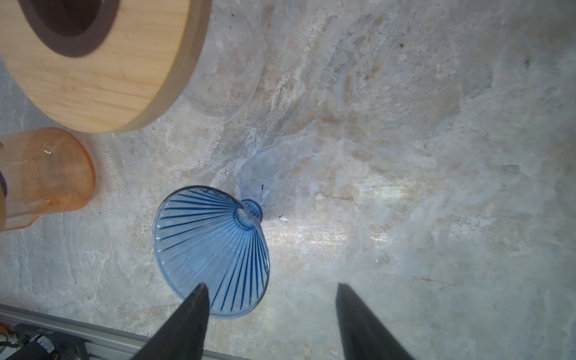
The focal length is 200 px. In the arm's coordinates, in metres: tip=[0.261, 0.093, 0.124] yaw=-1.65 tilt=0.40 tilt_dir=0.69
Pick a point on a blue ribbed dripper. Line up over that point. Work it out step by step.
Blue ribbed dripper: pixel (208, 240)
Going straight down, the gripper lands at: (302, 212)
Offset right in the image ≈ -0.081 m
Offset up in the image ≈ -0.019 m
Image right, in the arm's axes = (cos(yaw), sin(yaw)) = (cos(-1.65), sin(-1.65)) = (-0.079, -0.997)
Image up, in the arm's axes = (-sin(yaw), cos(yaw)) = (0.997, -0.079)
Move = offset right · image right + offset up · image up = -0.081 · (-0.079, -0.997) + (-0.019) · (0.997, -0.079) = (-0.013, 0.082) m
New position = tip + move = (0.261, 0.093) + (-0.013, 0.082) = (0.248, 0.175) m
Distance to move = √((-0.013)² + 0.082²) = 0.083 m
Lined up before moving (within 0.02 m)? 0.083 ≥ 0.02, so no
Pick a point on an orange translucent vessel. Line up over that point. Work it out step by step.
Orange translucent vessel: pixel (63, 186)
Going straight down, the gripper lands at: (302, 212)
Offset right in the image ≈ -0.323 m
Offset up in the image ≈ 0.009 m
Image right, in the arm's axes = (cos(yaw), sin(yaw)) = (cos(-1.65), sin(-1.65)) = (-0.079, -0.997)
Image up, in the arm's axes = (-sin(yaw), cos(yaw)) = (0.997, -0.079)
Move = offset right · image right + offset up · image up = -0.323 · (-0.079, -0.997) + 0.009 · (0.997, -0.079) = (0.034, 0.321) m
New position = tip + move = (0.261, 0.093) + (0.034, 0.321) = (0.295, 0.414) m
Distance to move = √(0.034² + 0.321²) = 0.323 m
Lined up before moving (within 0.02 m)? 0.323 ≥ 0.02, so no
